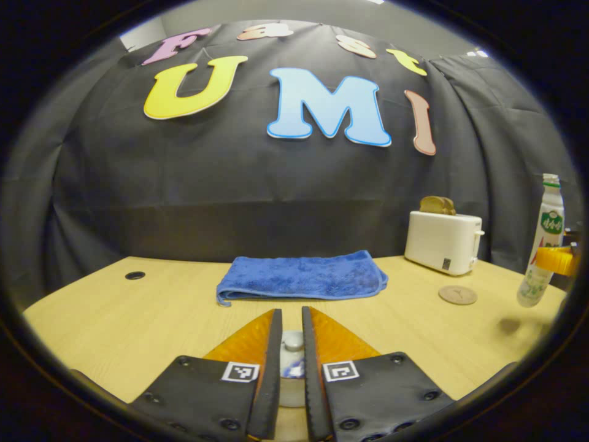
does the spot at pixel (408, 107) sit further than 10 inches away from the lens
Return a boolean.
true
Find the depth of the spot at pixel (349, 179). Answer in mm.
roughly 500 millimeters
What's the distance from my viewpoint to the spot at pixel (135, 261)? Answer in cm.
roughly 45.3 centimeters
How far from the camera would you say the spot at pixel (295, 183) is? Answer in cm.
roughly 48.3 centimeters
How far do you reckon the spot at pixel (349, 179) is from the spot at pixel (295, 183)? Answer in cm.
roughly 14.7 centimeters
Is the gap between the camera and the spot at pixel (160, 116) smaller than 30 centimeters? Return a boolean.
false
